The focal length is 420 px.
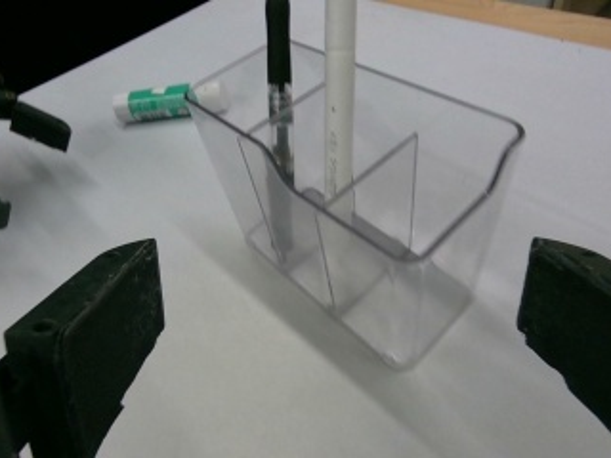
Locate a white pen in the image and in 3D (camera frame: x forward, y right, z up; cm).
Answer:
[338, 94], at (17.3, 1.4, 5.6)

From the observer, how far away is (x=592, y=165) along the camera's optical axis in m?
0.253

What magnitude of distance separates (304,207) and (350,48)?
0.070 metres

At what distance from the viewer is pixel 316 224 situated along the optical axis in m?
0.154

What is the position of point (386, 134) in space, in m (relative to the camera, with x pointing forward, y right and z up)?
(0.186, 0.036, 0.042)

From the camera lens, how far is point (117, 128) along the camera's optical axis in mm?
367

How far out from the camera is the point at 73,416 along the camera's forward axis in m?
0.060

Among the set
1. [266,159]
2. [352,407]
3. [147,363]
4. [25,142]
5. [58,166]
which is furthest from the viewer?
[25,142]

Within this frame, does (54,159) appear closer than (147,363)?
No

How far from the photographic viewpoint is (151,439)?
18.6 cm

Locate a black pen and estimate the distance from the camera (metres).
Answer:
[279, 115], 0.175 metres

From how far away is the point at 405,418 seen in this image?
0.177 m

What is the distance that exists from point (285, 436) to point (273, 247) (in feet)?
0.287

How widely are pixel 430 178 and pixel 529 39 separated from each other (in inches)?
10.19

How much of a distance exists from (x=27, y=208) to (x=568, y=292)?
0.351 m

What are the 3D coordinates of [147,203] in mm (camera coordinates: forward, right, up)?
(294, -112, 18)

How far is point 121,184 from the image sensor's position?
31.3 cm

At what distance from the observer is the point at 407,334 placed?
0.164 meters

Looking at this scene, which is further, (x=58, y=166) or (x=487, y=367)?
(x=58, y=166)
